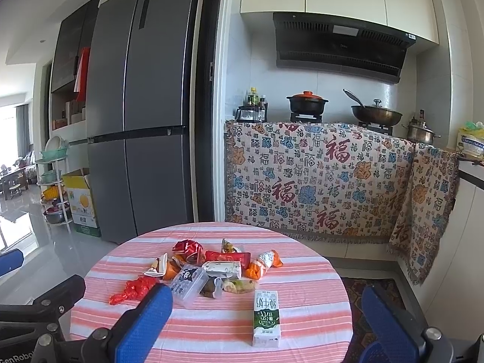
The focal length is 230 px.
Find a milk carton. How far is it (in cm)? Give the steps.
Position in the image: (266, 318)
Edges: (253, 318), (280, 319)
Size in pixels = sqrt((280 - 253)^2 + (319 - 318)^2) = 27 px
True size ≈ 4.5 cm
Depth = focal length * true size / size in pixels = 230 * 4.5 / 27 = 38.3 cm
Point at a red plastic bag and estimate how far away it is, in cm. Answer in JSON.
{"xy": [132, 290], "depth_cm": 39.3}
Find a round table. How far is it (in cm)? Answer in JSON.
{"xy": [203, 361], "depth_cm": 29.8}
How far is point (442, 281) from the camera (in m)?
0.70
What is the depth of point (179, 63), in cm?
92.5
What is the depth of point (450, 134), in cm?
96.8
